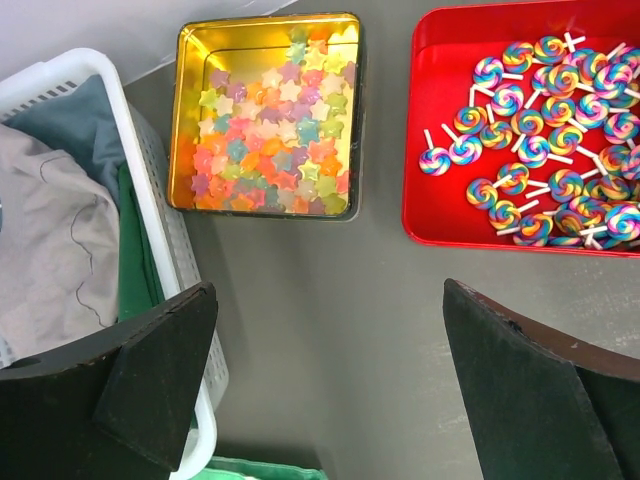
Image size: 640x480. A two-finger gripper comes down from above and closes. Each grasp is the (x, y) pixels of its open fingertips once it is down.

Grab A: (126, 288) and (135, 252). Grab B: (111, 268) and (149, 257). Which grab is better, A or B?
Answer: B

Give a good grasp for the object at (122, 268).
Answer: [[108, 273], [157, 277]]

